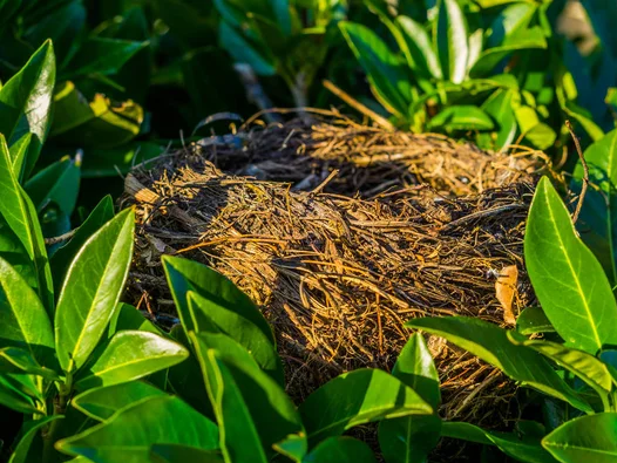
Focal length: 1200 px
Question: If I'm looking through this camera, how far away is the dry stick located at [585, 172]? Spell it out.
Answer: seventeen inches

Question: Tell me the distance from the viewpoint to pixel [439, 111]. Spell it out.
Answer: twenty-two inches

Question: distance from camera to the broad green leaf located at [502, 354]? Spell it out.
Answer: fourteen inches

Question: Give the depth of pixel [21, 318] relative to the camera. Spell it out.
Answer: fifteen inches

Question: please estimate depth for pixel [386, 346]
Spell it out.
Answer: fifteen inches

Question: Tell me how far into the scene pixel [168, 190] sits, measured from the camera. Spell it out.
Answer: seventeen inches

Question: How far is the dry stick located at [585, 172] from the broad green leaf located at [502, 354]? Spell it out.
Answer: four inches

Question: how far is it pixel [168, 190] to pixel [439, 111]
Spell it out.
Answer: six inches

